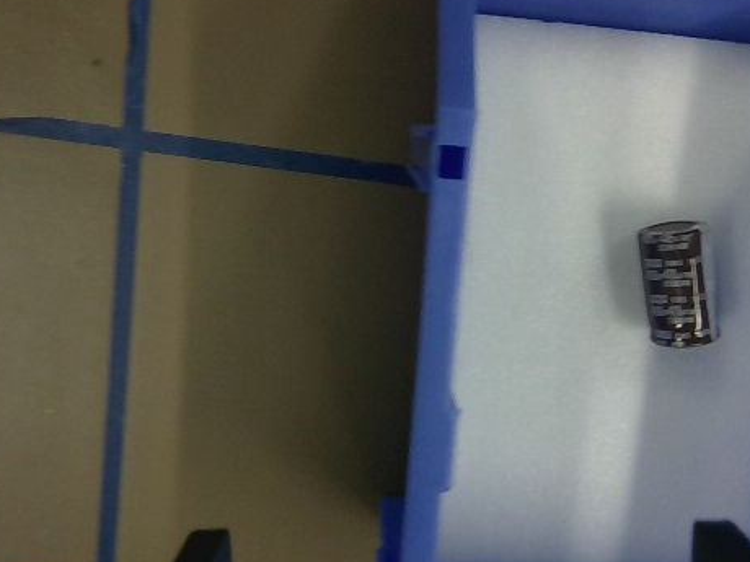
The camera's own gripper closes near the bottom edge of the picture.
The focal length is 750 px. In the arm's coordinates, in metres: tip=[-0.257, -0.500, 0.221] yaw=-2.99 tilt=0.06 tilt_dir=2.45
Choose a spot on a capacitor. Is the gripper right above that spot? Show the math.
Capacitor: pixel (674, 246)
Going straight down, the gripper lands at: (427, 407)
Gap right in the picture ≈ 0.122 m
Gap up in the picture ≈ 0.038 m
Picture right, in the arm's axes = (cos(yaw), sin(yaw)) = (cos(-2.99), sin(-2.99)) = (-0.989, -0.151)
Picture up, in the arm's axes = (-sin(yaw), cos(yaw)) = (0.151, -0.989)
Move = gap right * picture right + gap up * picture up = 0.122 * (-0.989, -0.151) + 0.038 * (0.151, -0.989) = (-0.115, -0.056) m
New position = tip + move = (-0.257, -0.500) + (-0.115, -0.056) = (-0.372, -0.556) m
Length of the move = sqrt((-0.115)^2 + (-0.056)^2) = 0.128 m
Lined up (within 0.02 m)? 0.128 >= 0.02, so no
